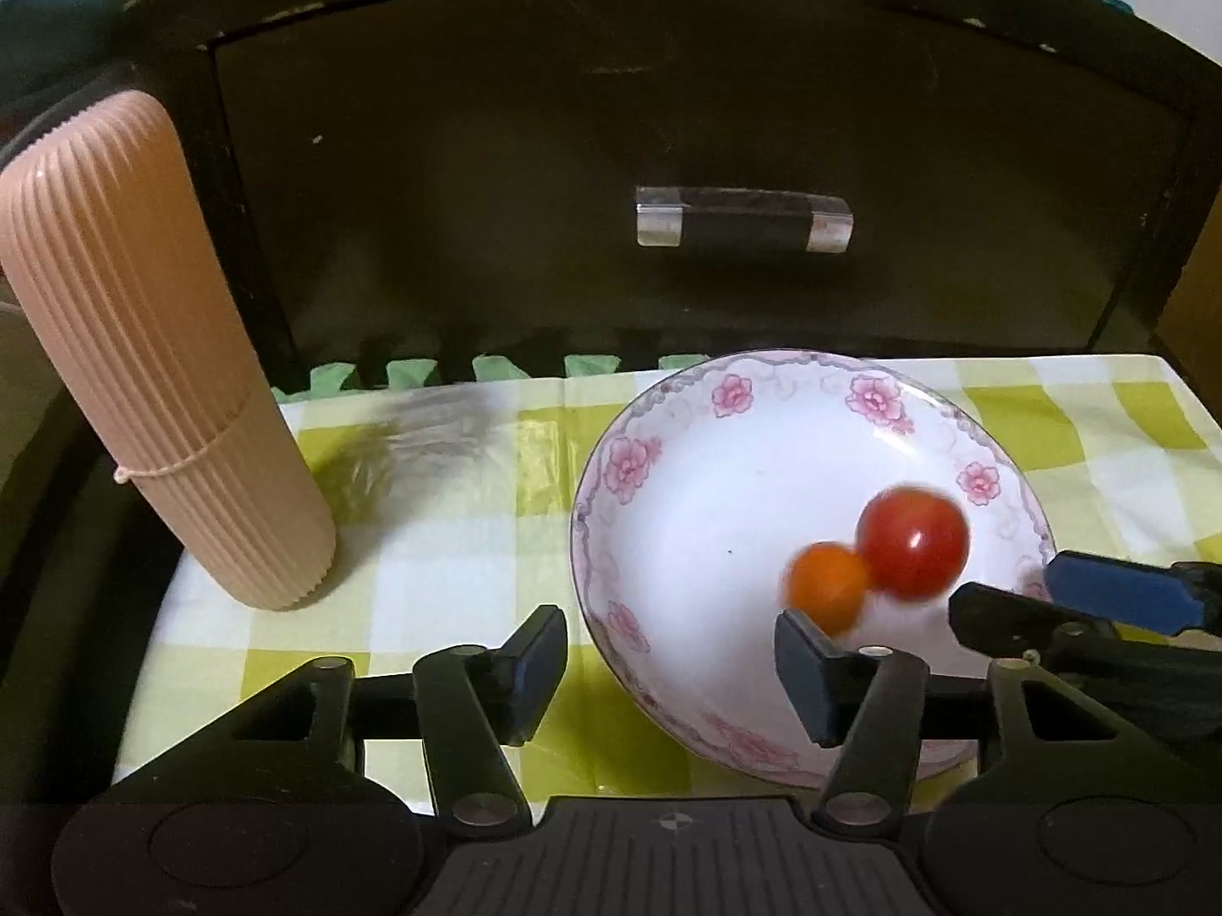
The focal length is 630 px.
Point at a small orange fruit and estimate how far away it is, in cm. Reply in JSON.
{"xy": [827, 584], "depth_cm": 21.4}
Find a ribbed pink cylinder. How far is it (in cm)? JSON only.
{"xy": [153, 362], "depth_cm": 11.8}
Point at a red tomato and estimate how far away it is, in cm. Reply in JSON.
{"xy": [912, 544], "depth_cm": 21.0}
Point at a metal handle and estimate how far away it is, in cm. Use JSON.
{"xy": [745, 220], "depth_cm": 24.2}
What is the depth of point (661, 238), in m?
0.247
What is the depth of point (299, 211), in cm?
23.2
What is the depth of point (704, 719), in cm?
18.5
